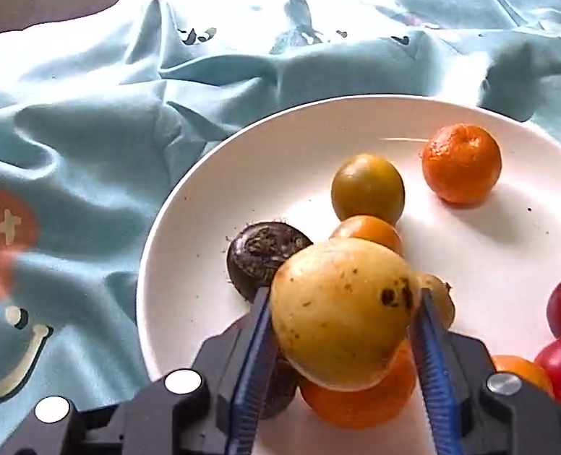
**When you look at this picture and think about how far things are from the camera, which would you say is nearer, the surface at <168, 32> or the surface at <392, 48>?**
surface at <392, 48>

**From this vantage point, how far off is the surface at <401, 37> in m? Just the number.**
0.326

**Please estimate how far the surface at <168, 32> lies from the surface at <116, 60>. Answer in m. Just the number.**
0.065

